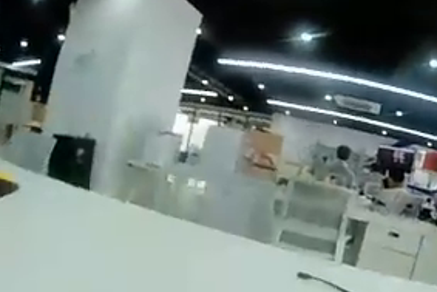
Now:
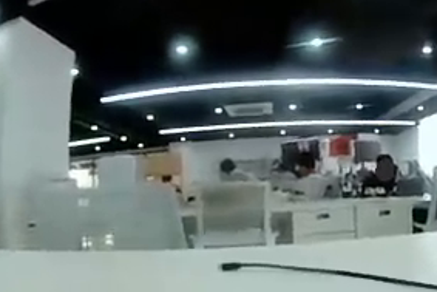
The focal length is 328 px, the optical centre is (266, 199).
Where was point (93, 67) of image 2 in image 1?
[217, 30]
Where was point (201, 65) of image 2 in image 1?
[320, 53]
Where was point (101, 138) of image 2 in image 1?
[208, 92]
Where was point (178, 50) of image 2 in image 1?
[302, 36]
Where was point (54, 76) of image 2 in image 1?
[179, 34]
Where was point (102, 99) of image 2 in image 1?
[219, 60]
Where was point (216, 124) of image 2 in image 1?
[323, 108]
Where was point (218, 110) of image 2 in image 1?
[328, 97]
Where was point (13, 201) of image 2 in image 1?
[118, 140]
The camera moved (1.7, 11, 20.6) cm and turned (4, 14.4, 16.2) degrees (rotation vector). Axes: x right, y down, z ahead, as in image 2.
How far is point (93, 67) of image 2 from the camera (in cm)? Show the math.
Match in image 1: (217, 30)
Lens distortion: too large to triangulate
Estimated depth ≈ 388.1 cm
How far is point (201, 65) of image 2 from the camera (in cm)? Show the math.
Match in image 1: (320, 53)
Lens distortion: too large to triangulate
Estimated depth ≈ 444.6 cm
